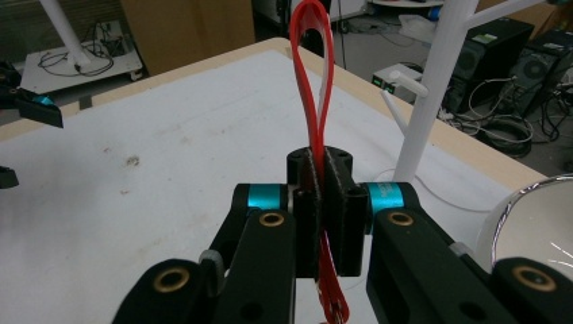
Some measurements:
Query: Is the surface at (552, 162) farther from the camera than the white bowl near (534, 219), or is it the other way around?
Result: I think the surface at (552, 162).
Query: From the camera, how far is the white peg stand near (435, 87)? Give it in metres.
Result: Approximately 0.226 metres.
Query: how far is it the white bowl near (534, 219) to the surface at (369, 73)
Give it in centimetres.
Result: Around 178.8 centimetres.
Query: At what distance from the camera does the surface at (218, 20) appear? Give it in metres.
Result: The camera is 1.808 metres from the surface at (218, 20).
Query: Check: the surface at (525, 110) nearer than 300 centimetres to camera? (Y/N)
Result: Y
